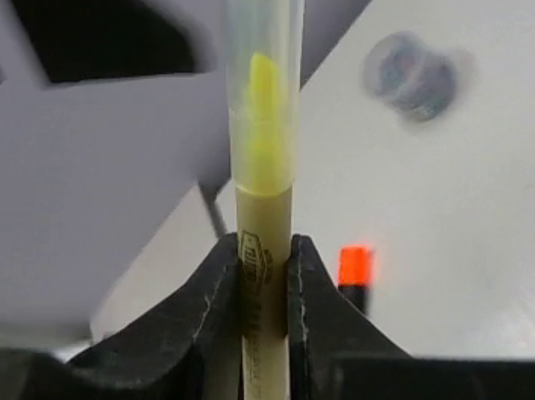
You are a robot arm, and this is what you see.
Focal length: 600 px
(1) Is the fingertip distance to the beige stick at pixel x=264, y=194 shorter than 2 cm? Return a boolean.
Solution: False
